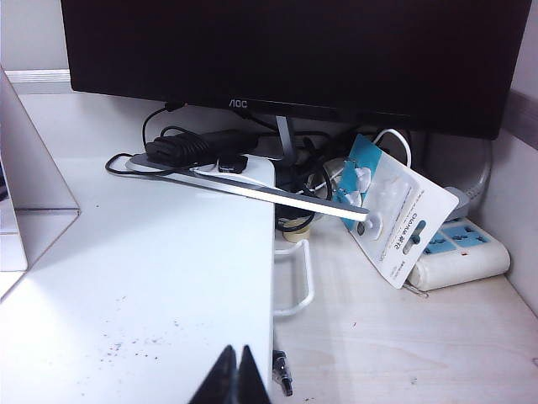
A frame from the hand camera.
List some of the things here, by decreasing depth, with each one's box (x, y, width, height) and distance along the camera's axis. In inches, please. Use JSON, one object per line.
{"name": "black power adapter", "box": [145, 130, 114, 37], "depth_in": 18.9}
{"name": "white metal stand", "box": [273, 239, 41, 77], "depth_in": 16.0}
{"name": "hook blister pack", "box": [335, 135, 122, 154], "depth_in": 14.8}
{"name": "black AOC monitor", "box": [61, 0, 470, 139], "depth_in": 14.7}
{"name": "white power strip", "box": [408, 219, 102, 72], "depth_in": 14.5}

